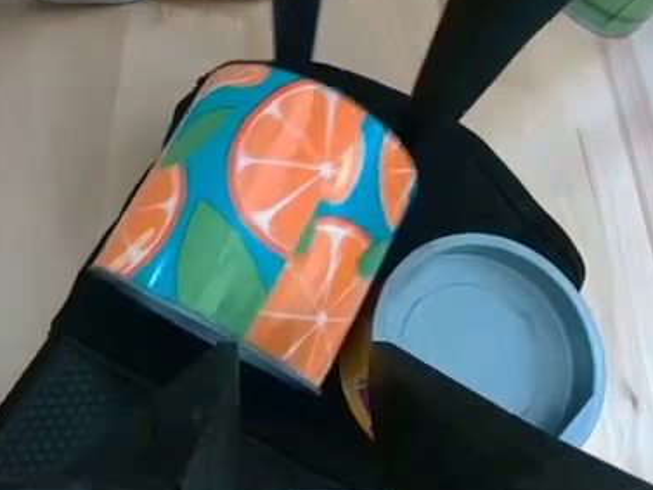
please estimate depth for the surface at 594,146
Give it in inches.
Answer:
That's 11.2 inches.
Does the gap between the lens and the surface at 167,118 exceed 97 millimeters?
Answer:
Yes
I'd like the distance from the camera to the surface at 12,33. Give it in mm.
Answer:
It's 187 millimeters away.
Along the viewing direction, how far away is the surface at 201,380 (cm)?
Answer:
Depth: 8.4 centimeters.
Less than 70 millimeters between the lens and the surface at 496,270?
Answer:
No
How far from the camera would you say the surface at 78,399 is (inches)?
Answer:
It's roughly 5.5 inches from the lens.
